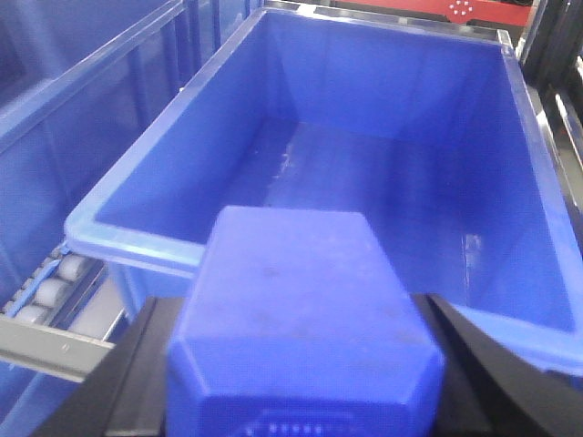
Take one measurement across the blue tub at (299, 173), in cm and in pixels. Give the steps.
True span ≈ 35.7 cm
Opposite edges: (129, 150), (564, 210)
Span in pixels = sqrt((564 - 129)^2 + (210 - 150)^2) = 439 px
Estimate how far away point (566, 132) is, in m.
0.82
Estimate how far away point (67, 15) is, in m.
0.54
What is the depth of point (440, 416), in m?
0.07
